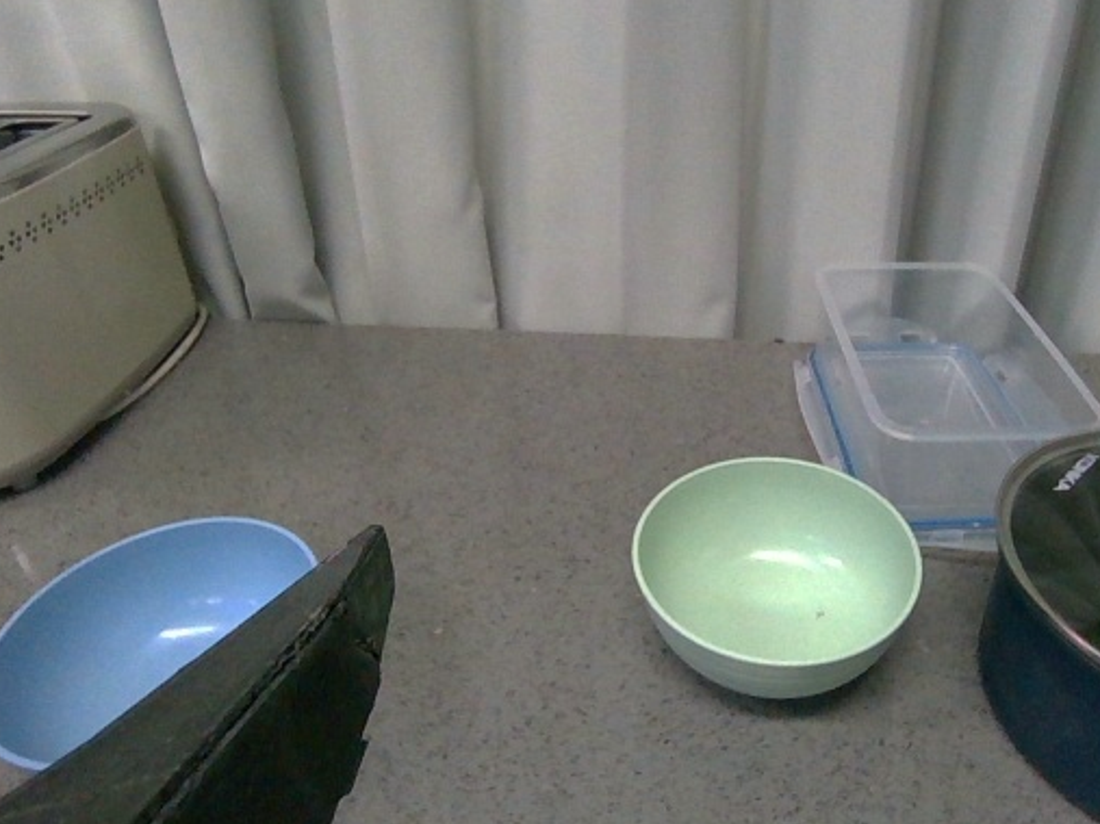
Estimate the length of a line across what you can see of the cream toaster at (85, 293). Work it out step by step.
Actual size ≈ 22.4 cm
Edge pixels: (85, 107), (85, 434)
Size in the image = 434 - 107 = 327 px
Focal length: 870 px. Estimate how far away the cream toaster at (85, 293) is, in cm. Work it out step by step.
Distance from the camera = focal length × actual size / size in the image = 870 × 22.4 / 327 = 59.6 cm
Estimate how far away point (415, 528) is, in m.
0.499
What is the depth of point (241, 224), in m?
0.640
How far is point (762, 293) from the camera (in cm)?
68.1
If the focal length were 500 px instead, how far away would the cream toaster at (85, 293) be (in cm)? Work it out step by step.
Distance from the camera = focal length × actual size / size in the image = 500 × 22.4 / 327 = 34.3 cm
